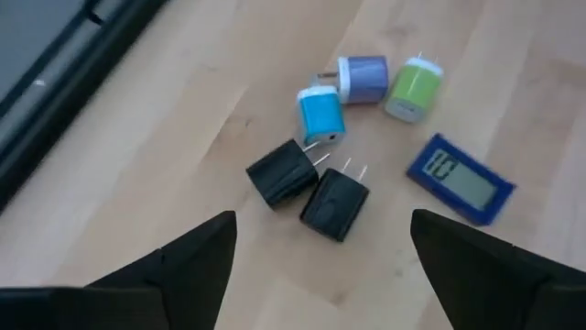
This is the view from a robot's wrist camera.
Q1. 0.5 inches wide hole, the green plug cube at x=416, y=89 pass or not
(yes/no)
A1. No

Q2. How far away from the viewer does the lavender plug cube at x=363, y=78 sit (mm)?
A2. ~207 millimeters

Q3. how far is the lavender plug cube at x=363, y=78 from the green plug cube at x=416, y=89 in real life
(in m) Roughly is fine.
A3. ~0.04 meters

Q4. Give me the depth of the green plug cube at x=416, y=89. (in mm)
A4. ~202 millimeters

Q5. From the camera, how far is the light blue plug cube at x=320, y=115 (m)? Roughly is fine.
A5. ~0.20 meters

